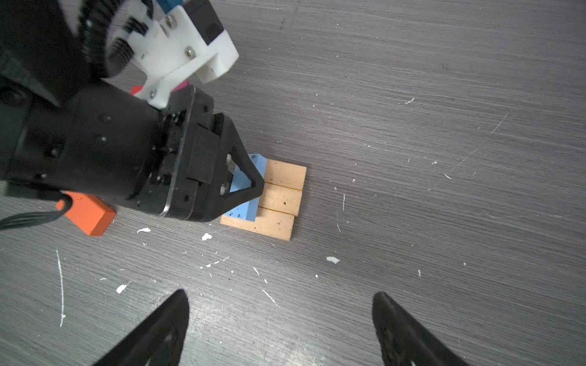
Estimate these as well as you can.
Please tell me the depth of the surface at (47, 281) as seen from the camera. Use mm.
Somewhere near 233 millimeters.
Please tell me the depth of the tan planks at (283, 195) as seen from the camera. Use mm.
Somewhere near 212 millimeters.
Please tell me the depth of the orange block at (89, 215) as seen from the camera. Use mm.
Somewhere near 228 millimeters.
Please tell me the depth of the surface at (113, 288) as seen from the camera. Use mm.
Somewhere near 223 millimeters.
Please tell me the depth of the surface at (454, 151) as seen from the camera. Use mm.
Somewhere near 219 millimeters.
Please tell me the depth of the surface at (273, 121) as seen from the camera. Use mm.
Somewhere near 248 millimeters.
